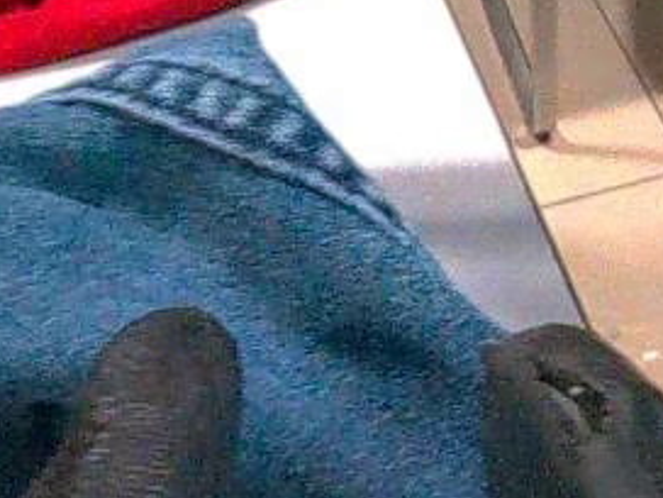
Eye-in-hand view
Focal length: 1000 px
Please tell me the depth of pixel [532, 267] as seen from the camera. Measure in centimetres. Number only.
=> 23.8
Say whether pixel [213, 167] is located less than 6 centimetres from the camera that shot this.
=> no
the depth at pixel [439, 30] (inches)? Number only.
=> 11.8
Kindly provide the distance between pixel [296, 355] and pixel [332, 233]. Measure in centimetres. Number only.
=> 1.6
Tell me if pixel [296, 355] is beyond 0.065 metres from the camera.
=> yes
